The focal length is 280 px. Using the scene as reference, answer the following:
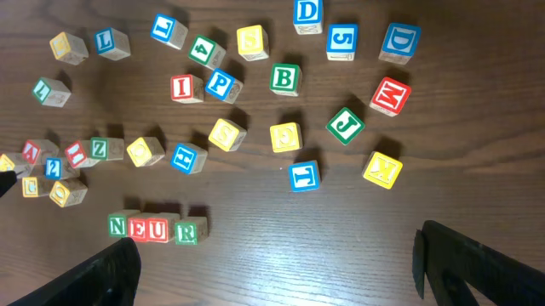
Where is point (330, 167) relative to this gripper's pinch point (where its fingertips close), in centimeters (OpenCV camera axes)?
(7.2, -1.6, 23.1)

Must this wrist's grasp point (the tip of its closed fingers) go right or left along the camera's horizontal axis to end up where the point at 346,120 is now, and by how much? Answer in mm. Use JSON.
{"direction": "right", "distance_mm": 81}

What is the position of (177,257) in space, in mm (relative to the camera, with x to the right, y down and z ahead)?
(-129, 149, 383)

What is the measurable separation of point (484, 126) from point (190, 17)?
1.225ft

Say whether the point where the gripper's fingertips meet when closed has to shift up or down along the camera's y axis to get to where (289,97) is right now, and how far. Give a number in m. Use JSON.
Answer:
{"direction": "up", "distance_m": 0.101}

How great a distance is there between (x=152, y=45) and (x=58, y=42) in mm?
137

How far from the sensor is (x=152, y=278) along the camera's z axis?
0.396 m

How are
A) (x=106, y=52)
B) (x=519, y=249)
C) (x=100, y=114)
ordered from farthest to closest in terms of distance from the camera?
1. (x=100, y=114)
2. (x=106, y=52)
3. (x=519, y=249)

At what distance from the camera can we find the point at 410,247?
1.004ft

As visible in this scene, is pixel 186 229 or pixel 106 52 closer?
pixel 186 229

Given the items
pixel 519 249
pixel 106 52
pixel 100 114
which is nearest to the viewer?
pixel 519 249

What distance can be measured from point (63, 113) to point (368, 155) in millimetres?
454

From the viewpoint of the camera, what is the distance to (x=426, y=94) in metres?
0.298

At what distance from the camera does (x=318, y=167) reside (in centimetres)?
32.0

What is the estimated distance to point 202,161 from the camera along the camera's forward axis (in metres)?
0.358

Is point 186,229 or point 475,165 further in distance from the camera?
point 186,229

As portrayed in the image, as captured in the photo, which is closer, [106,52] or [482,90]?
[482,90]

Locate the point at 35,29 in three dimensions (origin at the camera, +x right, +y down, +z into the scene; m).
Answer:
(-0.375, -0.196, 0.438)

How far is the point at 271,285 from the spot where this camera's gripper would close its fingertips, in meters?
0.288

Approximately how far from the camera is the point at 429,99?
0.975ft

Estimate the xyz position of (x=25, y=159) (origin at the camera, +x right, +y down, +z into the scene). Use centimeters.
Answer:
(-39.1, 1.2, 43.7)

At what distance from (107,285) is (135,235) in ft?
1.061

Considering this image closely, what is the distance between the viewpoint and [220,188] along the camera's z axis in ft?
1.192

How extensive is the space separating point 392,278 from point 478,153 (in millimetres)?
165

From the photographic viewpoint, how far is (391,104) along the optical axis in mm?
279

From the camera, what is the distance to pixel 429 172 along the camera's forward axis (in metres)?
0.299

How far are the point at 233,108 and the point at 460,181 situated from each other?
27.2cm
